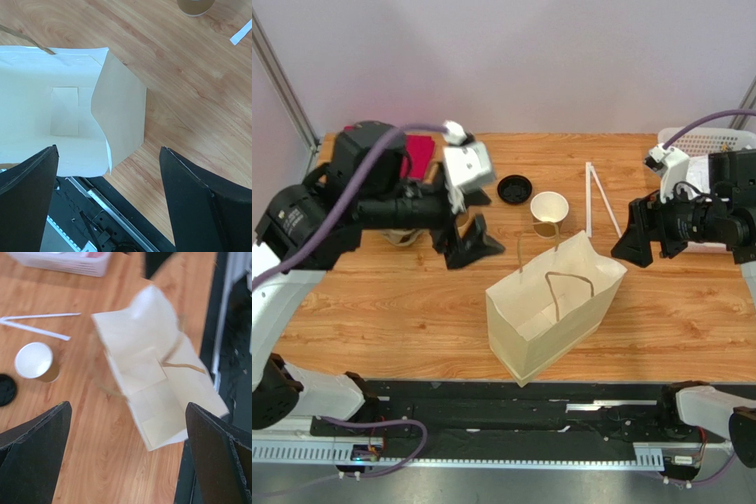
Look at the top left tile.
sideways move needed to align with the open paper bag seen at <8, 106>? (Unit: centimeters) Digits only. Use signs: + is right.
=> -15.6
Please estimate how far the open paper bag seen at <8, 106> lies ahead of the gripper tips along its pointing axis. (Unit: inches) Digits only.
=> 6.5
